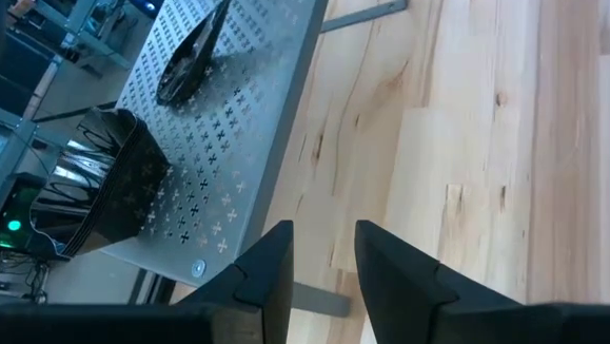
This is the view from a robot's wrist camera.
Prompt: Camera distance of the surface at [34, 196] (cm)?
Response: 223.4 cm

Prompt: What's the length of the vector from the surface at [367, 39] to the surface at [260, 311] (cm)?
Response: 36.1 cm

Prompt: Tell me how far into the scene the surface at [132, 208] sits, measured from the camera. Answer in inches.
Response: 8.0 in

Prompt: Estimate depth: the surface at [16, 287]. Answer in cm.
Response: 250.1 cm

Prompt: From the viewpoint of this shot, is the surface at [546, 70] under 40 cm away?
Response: Yes

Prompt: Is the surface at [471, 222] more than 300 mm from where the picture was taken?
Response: No

